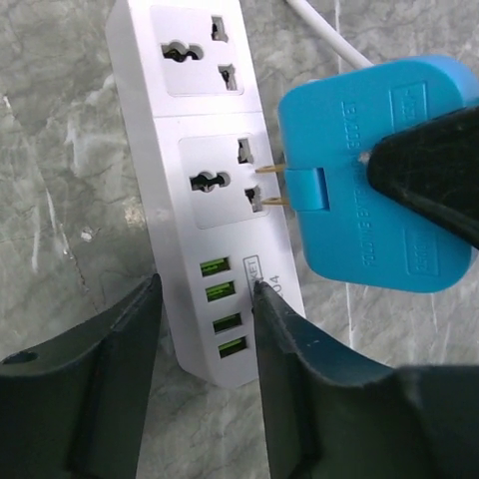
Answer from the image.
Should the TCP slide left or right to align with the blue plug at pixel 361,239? Right.
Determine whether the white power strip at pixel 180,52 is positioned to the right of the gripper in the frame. No.
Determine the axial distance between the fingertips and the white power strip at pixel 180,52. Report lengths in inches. 2.7 inches.
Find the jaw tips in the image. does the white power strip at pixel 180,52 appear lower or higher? Higher.
